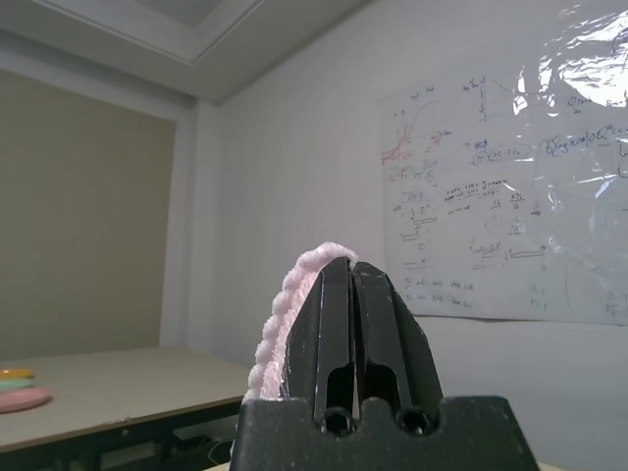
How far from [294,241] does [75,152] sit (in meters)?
1.438

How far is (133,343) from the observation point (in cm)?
233.3

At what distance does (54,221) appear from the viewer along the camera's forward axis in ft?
7.090

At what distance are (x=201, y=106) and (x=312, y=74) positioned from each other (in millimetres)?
1041

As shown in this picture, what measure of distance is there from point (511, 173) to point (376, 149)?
0.598 m

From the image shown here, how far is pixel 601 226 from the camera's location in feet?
3.593

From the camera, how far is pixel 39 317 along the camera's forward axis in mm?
2055

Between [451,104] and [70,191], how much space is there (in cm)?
209.7

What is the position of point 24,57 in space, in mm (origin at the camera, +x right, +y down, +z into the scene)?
(-1632, -1022, 2174)

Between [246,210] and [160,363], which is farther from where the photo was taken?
[246,210]

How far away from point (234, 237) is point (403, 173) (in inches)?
49.99

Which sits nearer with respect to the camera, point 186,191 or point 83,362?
point 83,362

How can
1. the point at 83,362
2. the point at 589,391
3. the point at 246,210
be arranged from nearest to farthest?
1. the point at 589,391
2. the point at 83,362
3. the point at 246,210

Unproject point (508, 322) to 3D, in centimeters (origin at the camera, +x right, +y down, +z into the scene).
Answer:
(63.5, 27.5, 123.6)

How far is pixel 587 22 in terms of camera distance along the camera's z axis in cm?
118.3

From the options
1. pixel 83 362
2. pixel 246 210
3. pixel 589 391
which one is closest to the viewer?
pixel 589 391

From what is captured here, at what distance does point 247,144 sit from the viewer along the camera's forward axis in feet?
8.142

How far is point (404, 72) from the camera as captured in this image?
1.649 m

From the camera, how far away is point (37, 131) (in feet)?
7.108

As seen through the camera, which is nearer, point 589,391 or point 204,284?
point 589,391

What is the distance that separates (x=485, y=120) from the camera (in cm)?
137.0

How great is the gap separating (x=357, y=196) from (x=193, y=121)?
1619 mm

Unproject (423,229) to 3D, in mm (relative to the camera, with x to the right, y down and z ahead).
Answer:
(436, -29, 1499)
